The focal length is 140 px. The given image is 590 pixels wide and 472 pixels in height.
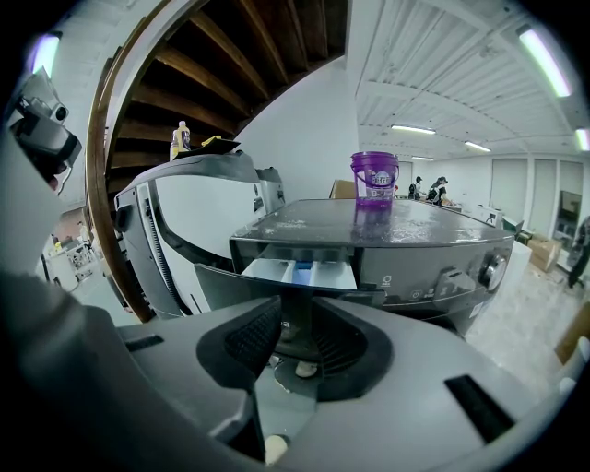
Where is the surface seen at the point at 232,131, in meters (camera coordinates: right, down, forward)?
(-0.763, -1.200, 1.371)

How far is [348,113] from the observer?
128.8 centimetres

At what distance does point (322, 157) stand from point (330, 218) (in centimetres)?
145.3

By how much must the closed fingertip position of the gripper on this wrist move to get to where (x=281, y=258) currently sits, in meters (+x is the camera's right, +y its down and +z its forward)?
(-0.016, -0.011, 0.103)

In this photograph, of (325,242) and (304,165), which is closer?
(325,242)

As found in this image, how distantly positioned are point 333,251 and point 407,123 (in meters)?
4.776

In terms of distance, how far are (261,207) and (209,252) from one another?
12.75 inches

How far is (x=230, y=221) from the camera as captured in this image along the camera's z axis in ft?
1.438

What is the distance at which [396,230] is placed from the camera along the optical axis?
195 millimetres

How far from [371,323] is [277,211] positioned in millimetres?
365

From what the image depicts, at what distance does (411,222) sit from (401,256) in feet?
0.414

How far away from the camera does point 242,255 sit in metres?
0.226

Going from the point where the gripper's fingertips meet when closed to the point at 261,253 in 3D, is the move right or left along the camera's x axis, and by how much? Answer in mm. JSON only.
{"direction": "left", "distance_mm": 48}

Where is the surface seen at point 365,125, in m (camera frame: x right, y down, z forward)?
(2.014, -3.079, 3.233)

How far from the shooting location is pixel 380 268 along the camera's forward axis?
0.525 ft

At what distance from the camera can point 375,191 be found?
0.404 m

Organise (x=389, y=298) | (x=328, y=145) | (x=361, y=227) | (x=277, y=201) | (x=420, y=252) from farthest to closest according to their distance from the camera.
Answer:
(x=328, y=145) → (x=277, y=201) → (x=361, y=227) → (x=389, y=298) → (x=420, y=252)

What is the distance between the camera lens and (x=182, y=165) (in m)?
0.344

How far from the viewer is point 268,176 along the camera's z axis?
3.734ft

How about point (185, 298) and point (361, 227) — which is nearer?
point (361, 227)

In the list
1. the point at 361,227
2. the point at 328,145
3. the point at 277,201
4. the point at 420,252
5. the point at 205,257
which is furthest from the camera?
the point at 328,145

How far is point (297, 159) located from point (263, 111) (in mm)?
745

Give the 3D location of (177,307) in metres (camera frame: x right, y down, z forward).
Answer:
(-0.514, 0.330, 0.447)

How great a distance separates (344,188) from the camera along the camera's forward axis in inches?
44.46

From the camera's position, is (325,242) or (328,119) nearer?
(325,242)

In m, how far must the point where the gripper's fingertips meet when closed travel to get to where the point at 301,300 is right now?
0.016

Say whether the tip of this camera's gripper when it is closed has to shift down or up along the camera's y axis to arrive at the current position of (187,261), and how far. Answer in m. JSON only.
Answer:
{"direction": "down", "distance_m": 0.048}
